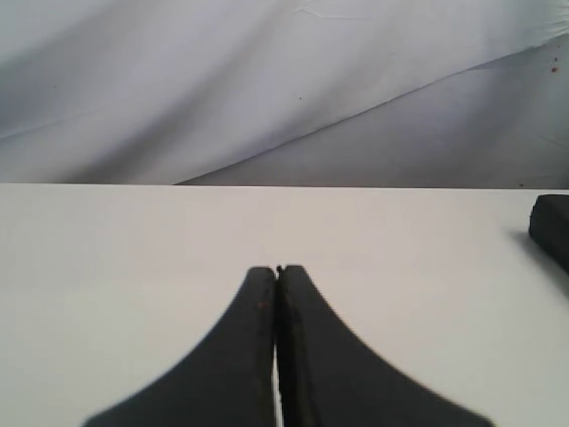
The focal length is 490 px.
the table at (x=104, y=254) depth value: 529 mm
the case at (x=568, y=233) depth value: 548 mm
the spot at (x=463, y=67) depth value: 966 mm
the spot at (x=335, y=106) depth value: 948 mm
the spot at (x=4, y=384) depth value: 369 mm
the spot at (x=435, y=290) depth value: 513 mm
